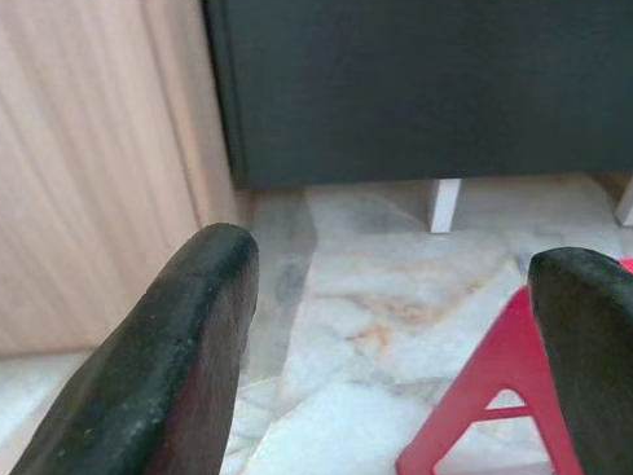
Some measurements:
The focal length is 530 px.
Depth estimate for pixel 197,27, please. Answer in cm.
56.8 centimetres.

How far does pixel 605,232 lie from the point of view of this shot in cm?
102.8 centimetres.

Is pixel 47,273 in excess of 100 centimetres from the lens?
No.

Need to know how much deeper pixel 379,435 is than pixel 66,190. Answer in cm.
19.5 centimetres.

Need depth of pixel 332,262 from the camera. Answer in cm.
96.9 centimetres.

